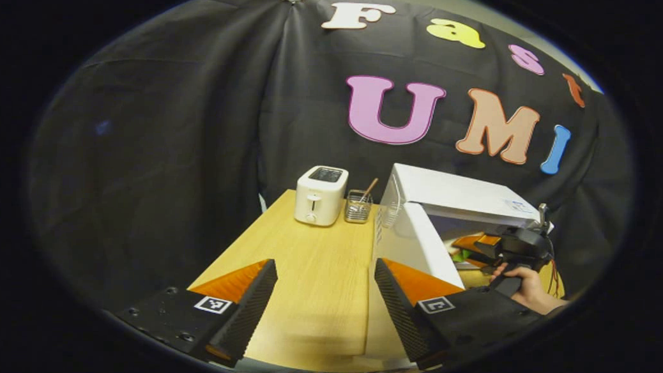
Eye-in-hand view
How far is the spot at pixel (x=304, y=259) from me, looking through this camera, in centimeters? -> 44.2
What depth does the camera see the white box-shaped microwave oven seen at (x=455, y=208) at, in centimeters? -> 31.7
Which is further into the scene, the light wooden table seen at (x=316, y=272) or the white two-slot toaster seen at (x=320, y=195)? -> white two-slot toaster
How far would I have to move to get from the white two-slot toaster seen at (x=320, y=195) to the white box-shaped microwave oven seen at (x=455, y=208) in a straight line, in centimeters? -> 33.2
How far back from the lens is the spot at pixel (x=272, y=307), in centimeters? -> 29.6
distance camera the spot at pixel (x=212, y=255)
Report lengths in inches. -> 24.3
